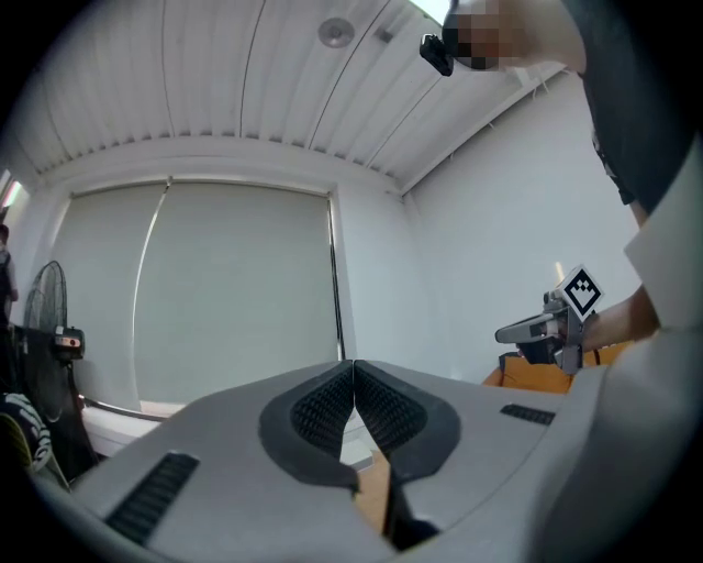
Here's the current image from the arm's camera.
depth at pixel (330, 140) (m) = 1.389
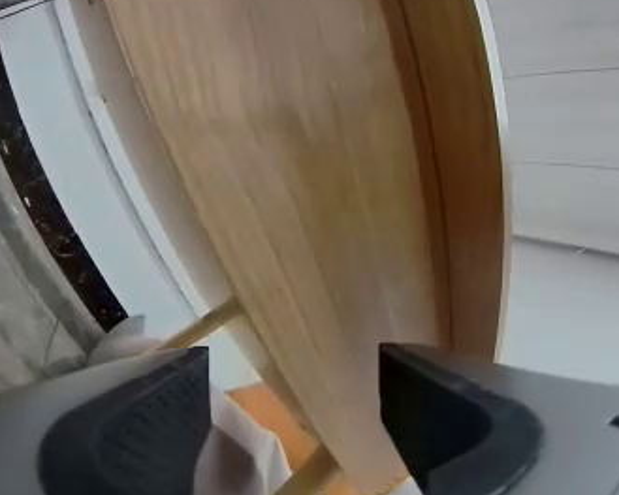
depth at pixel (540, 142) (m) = 2.018
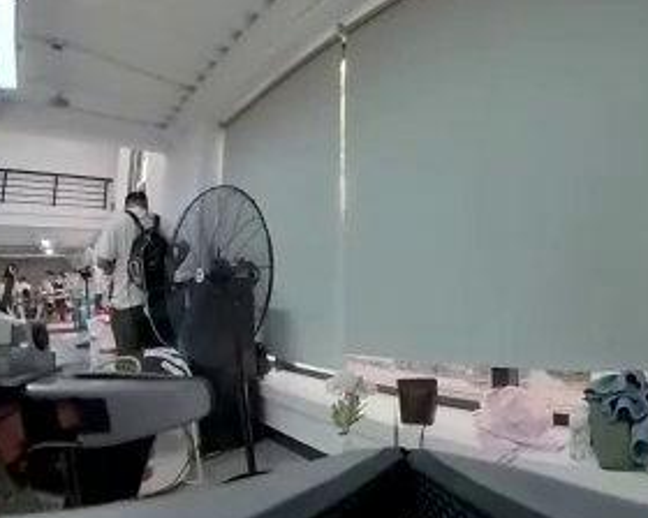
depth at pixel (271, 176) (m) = 2.475
